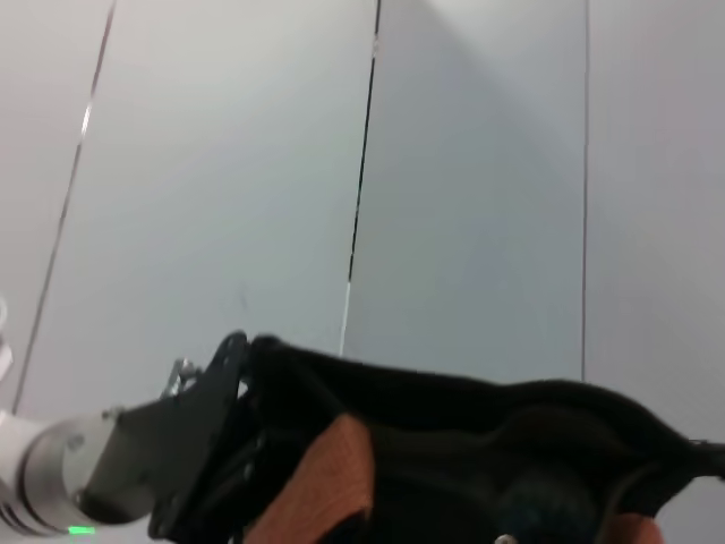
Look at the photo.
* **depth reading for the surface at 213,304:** 82.3 cm
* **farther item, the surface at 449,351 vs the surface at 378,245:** the surface at 378,245
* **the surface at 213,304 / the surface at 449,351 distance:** 28.6 cm
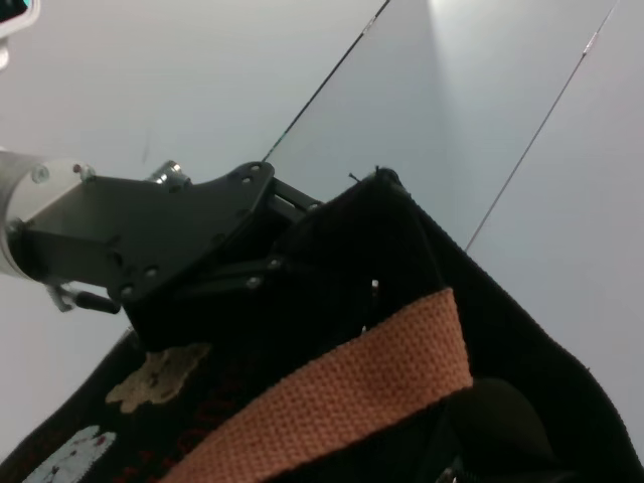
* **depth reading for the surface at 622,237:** 64.6 cm
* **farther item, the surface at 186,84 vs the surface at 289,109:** the surface at 289,109
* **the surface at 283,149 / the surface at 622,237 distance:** 47.7 cm
